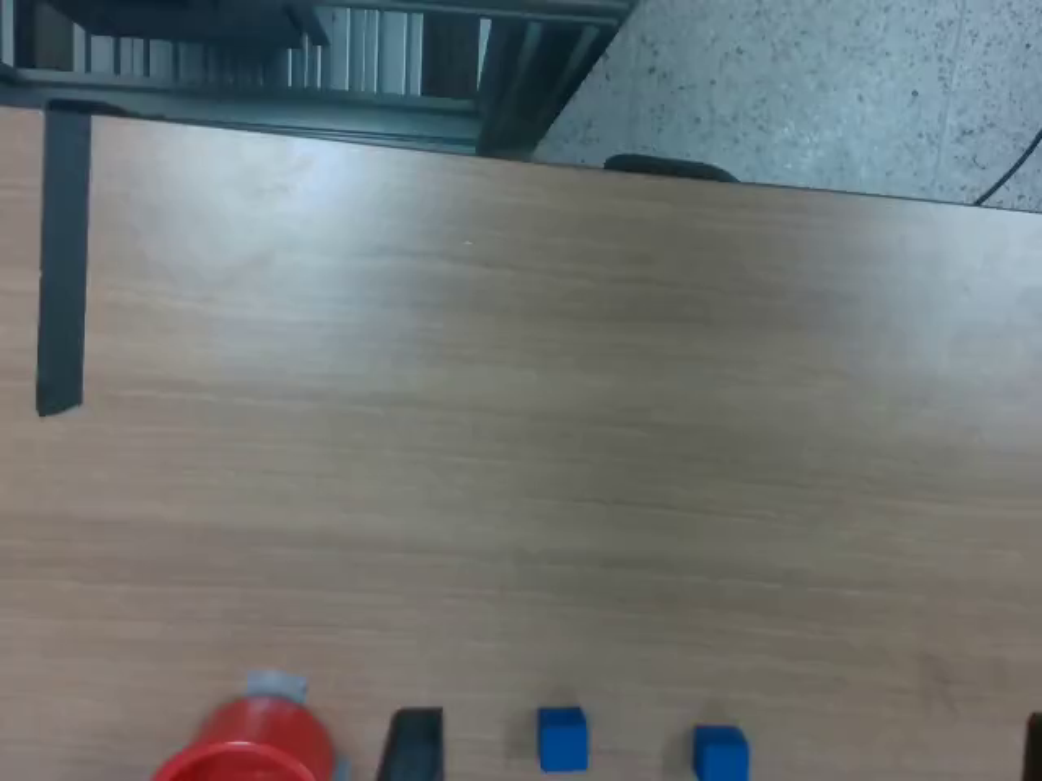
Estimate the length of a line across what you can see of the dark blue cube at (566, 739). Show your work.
Physical span ≈ 2.7 cm
Endpoints: (538, 741), (586, 738)
Apparent span = √((586 − 538)² + (741 − 738)²) = 48 px
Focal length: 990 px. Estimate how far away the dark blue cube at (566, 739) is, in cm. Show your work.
Distance = focal length × physical span ÷ apparent span = 990 × 2.7 ÷ 48 = 55.7 cm
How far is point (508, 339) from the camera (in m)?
0.54
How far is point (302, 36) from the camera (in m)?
0.89
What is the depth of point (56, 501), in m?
0.53
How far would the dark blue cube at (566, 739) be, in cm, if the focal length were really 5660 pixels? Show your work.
Distance = focal length × physical span ÷ apparent span = 5660 × 2.7 ÷ 48 = 318.4 cm
